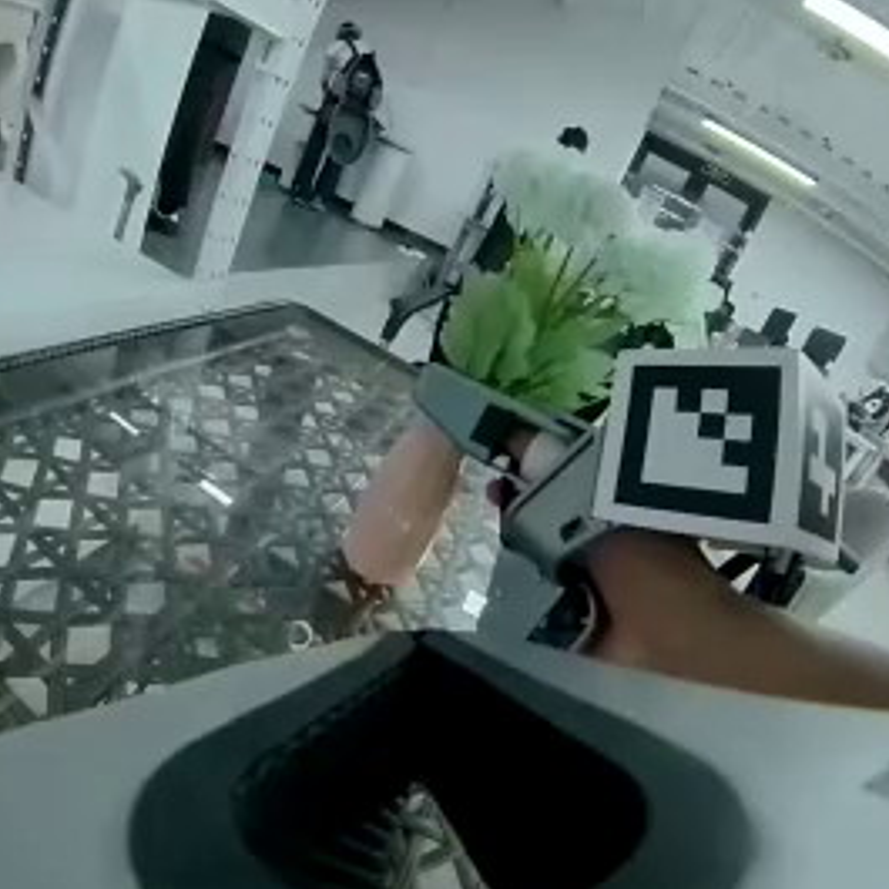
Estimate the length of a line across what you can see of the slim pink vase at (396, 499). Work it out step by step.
True size: about 5.0 cm
Endpoints: (370, 486), (442, 522)
Size in the image = sqrt((442 - 370)^2 + (522 - 486)^2) = 80 px
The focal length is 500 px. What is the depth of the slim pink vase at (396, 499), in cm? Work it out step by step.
Distance from the camera = focal length * true size / size in the image = 500 * 5.0 / 80 = 31.2 cm
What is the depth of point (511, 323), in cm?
25.2
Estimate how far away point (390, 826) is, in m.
0.20
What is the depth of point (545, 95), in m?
3.70
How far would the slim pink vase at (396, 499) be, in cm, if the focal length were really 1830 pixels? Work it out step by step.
Distance from the camera = focal length * true size / size in the image = 1830 * 5.0 / 80 = 114.4 cm
